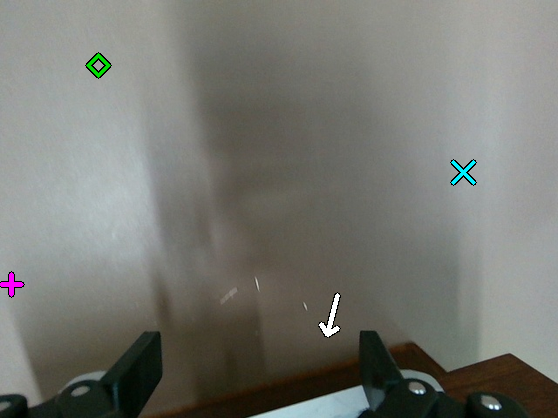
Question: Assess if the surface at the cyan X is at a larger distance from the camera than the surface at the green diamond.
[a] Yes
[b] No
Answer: a

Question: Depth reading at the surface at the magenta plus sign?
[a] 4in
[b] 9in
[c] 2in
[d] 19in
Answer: b

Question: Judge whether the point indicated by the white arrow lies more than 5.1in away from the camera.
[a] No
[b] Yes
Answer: b

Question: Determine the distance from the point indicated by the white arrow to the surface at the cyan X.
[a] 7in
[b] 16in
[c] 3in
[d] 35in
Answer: a

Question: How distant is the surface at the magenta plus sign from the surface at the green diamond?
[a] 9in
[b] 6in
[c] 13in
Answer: b

